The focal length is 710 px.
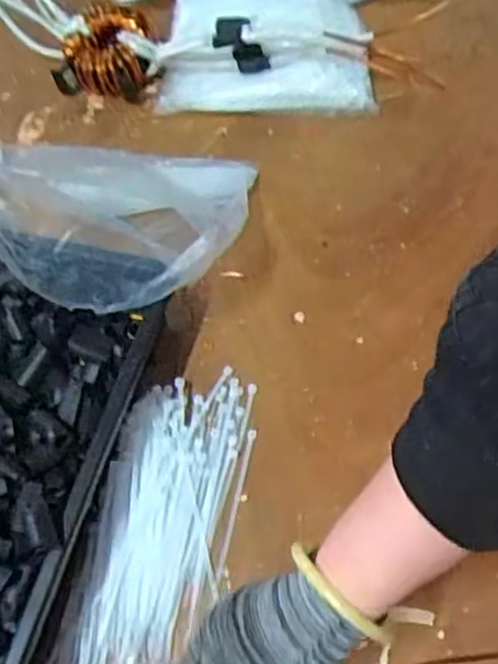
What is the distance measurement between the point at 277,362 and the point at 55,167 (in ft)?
0.775

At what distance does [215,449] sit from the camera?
522 mm

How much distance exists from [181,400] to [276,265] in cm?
14.9

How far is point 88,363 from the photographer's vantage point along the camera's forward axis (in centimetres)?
50.4

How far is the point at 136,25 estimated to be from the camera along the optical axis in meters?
0.676

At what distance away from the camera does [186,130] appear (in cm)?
67.8

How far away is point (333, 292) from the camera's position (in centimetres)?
59.0

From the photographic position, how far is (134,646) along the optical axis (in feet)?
1.530

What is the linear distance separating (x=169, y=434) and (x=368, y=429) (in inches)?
5.87

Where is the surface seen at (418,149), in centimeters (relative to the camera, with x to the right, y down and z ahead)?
(15.6, -16.7, 65.2)

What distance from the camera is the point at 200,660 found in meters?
0.375

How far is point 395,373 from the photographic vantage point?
55.4 cm

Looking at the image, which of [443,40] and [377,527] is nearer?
[377,527]

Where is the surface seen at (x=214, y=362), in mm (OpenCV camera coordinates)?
(-27, 24, 564)

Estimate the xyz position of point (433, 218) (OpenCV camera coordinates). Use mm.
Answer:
(162, -99, 620)

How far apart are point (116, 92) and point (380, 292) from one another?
32.3 centimetres

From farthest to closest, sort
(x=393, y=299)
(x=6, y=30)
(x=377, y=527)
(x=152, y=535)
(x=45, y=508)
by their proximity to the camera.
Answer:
(x=6, y=30), (x=393, y=299), (x=152, y=535), (x=45, y=508), (x=377, y=527)

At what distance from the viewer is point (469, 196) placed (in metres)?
0.633

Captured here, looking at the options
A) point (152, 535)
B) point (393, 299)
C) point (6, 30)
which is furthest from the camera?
point (6, 30)

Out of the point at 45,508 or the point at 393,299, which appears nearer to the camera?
the point at 45,508

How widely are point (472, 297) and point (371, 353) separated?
23.1cm

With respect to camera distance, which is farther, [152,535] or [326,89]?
[326,89]

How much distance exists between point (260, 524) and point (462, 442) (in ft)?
0.724
